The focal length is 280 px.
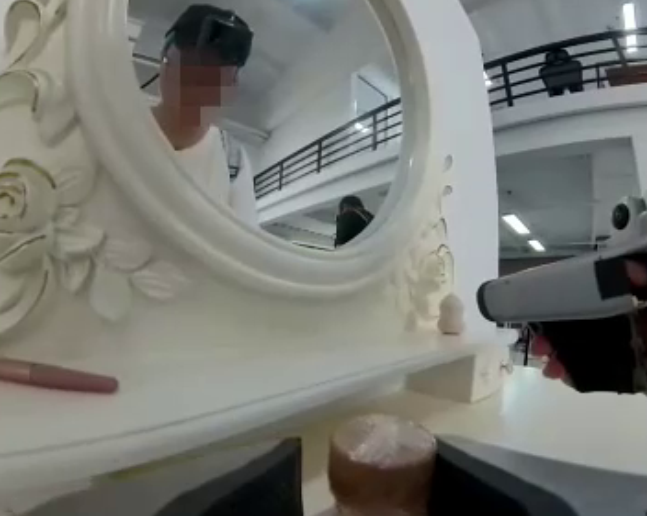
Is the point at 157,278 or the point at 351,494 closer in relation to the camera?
the point at 351,494

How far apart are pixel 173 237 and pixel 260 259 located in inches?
2.85

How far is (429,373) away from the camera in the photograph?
36.0cm

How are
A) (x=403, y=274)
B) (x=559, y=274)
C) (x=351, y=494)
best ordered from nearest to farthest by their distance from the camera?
(x=351, y=494)
(x=559, y=274)
(x=403, y=274)

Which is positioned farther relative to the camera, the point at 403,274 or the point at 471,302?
the point at 471,302

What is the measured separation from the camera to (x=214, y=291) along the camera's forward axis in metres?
0.227

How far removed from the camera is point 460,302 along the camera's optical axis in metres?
0.365

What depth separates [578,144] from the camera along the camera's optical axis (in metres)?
1.945

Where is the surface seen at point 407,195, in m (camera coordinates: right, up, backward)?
(0.130, 0.101, -0.428)

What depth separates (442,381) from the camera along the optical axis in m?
0.344

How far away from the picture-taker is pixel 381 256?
0.352 m

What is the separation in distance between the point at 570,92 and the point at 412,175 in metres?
3.612

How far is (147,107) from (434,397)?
1.515 ft

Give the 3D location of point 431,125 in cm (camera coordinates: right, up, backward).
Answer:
(18.6, 24.2, -46.3)

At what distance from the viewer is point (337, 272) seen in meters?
0.298

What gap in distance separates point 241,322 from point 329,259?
11.1 centimetres

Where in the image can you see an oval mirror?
(250, 78)

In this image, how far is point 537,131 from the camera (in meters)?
2.219
